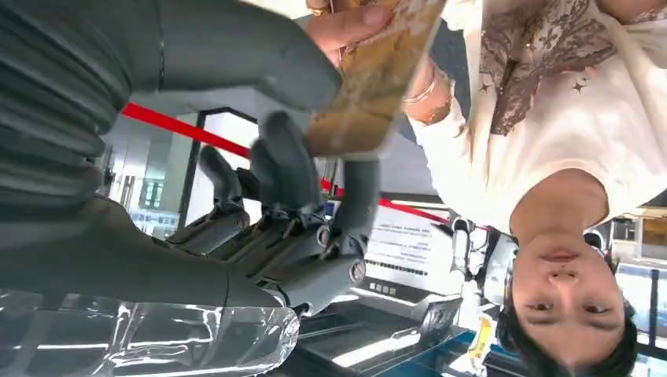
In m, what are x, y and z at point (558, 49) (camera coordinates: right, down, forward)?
(0.407, -0.258, 0.612)

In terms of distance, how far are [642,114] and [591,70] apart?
4.26 inches

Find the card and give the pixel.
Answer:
(374,78)

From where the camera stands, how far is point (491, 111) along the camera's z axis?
2.179ft

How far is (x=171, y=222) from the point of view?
12.005 feet

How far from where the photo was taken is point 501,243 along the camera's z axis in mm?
1714

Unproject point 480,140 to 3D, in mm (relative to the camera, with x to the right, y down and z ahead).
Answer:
(289, -101, 668)

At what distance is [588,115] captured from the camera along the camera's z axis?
1.908ft

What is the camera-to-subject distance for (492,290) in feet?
5.607

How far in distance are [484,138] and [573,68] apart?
18.6 cm

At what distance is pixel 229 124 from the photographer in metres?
3.566

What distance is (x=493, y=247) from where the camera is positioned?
173.8 centimetres

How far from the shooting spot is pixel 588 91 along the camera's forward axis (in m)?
0.583
